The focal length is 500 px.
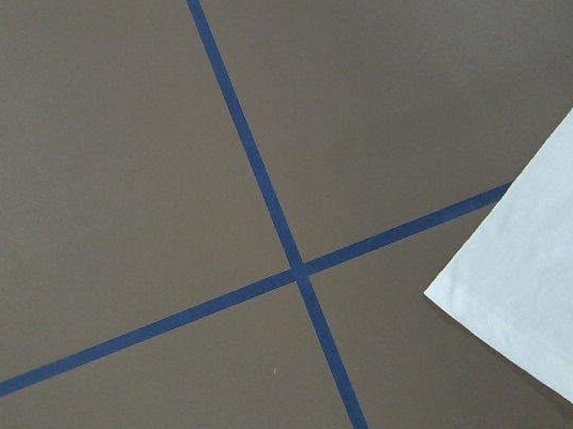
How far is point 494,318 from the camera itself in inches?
14.19

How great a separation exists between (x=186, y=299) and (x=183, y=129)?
0.438 feet

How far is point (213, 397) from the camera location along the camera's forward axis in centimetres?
36.2

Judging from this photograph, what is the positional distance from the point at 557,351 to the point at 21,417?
0.389 metres

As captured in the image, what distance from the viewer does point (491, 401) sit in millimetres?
353

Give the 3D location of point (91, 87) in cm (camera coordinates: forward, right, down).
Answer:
(40.6, -16.1, -10.6)

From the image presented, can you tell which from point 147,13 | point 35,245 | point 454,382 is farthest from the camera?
point 147,13

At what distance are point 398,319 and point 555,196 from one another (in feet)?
0.484

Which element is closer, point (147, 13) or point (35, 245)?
point (35, 245)

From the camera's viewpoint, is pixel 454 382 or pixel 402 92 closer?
pixel 454 382

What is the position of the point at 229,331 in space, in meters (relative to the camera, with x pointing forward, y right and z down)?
(0.369, -0.042, 0.086)

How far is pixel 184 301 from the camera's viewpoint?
1.227 ft

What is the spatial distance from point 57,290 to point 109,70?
0.183m

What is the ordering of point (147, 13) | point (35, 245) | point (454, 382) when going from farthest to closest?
point (147, 13)
point (35, 245)
point (454, 382)

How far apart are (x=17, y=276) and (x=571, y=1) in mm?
488

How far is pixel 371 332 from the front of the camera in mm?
364

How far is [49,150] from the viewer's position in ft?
1.308

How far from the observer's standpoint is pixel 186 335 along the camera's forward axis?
37.0 cm

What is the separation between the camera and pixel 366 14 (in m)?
0.405

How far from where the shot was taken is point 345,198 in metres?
0.381

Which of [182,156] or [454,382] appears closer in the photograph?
[454,382]

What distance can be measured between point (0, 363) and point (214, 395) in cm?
16.6

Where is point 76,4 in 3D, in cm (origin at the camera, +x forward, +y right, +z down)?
(41.9, -18.1, -18.1)
